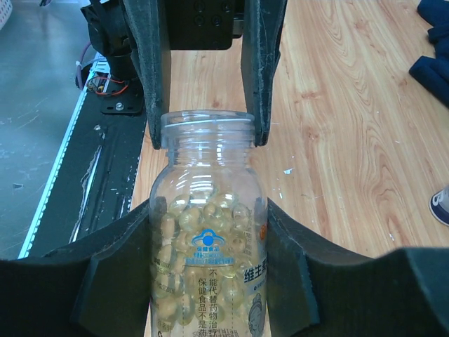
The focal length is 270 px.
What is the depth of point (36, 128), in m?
0.45
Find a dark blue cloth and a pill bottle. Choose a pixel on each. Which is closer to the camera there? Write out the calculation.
Dark blue cloth: at (431, 71), depth: about 48.1 cm
Pill bottle: at (208, 199), depth: about 9.5 cm
Compare the depths: 9.5 < 48.1
Closer to the camera: pill bottle
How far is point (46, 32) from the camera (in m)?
0.58
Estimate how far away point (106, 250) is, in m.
0.08
